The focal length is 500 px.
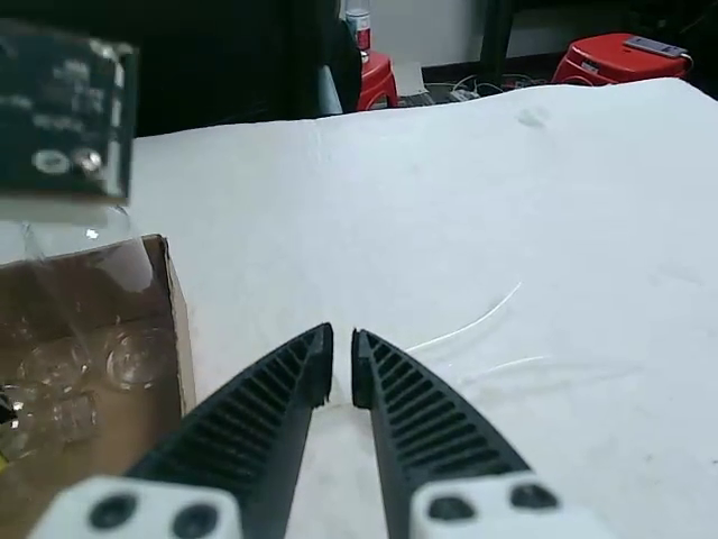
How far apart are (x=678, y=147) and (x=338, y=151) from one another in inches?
11.11

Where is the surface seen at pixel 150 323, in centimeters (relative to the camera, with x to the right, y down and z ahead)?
(-12.3, 3.0, 28.3)

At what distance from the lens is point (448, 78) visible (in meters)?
2.083

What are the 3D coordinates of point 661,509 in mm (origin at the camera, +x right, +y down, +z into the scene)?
(120, 98, 208)

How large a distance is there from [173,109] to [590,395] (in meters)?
0.516

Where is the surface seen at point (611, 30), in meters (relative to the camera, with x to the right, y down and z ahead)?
(0.984, -0.974, 2.070)

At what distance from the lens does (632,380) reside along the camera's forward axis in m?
0.255

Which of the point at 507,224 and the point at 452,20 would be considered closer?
the point at 507,224

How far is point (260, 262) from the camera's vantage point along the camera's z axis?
1.067ft

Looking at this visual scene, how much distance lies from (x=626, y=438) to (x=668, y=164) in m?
0.262

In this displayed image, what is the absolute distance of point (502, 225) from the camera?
349 mm

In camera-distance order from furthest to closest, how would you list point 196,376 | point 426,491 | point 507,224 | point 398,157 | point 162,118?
point 162,118 → point 398,157 → point 507,224 → point 196,376 → point 426,491

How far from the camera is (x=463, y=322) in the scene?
0.285m

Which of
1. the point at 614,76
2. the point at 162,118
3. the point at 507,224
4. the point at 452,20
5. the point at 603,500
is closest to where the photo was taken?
the point at 603,500

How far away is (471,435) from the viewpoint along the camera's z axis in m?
0.094

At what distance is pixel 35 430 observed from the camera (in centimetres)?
23.8

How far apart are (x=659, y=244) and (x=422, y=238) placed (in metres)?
0.154

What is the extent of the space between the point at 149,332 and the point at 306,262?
0.330ft

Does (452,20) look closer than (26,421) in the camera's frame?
No

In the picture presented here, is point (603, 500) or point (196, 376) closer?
point (603, 500)

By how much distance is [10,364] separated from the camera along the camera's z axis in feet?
0.875

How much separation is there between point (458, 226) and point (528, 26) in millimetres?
1974

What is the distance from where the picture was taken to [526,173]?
39.6 cm
